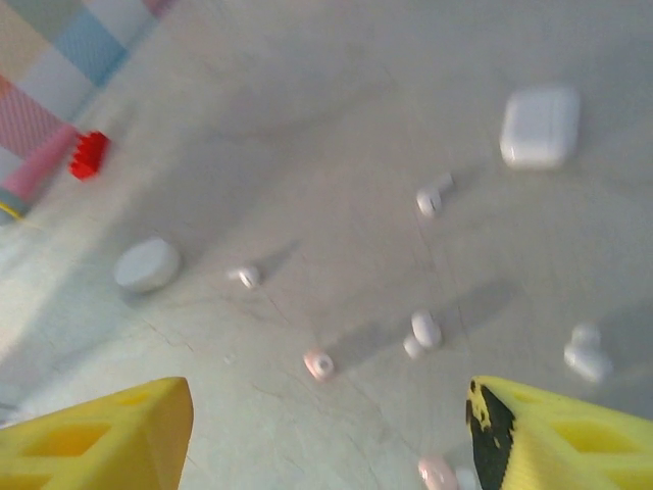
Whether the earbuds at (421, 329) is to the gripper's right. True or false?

True

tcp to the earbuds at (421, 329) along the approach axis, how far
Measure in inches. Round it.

5 inches more.

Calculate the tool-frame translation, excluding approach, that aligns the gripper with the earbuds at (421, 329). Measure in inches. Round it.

Move 2 inches right and 3 inches down.

